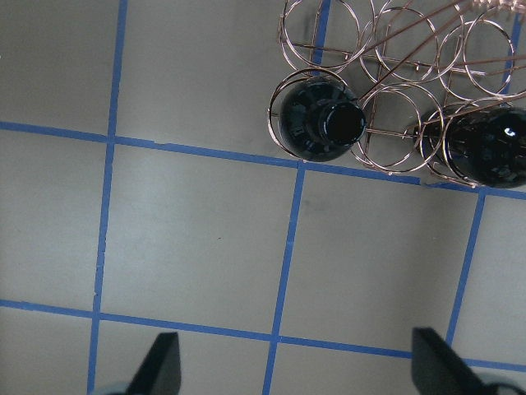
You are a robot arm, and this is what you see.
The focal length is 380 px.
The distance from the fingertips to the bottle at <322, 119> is 13.0 cm.
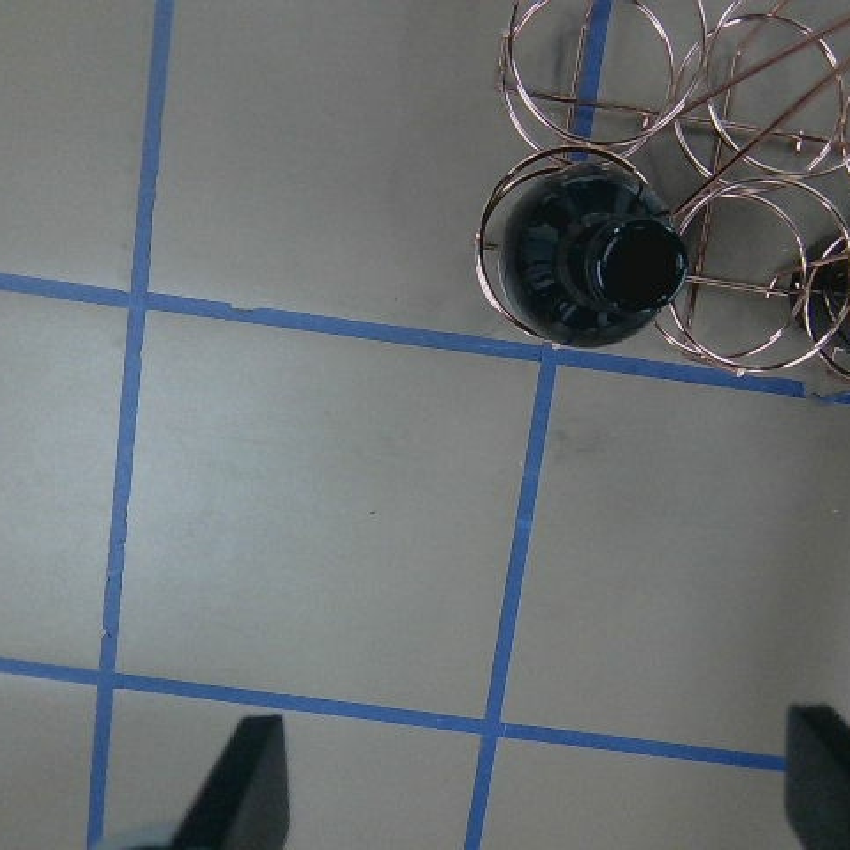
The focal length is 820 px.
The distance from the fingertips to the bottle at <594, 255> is 13.1 cm.
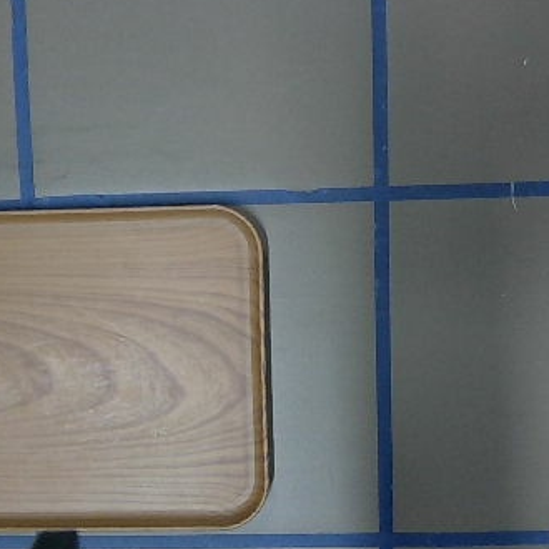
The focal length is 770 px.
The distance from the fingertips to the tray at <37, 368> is 41.1 cm.
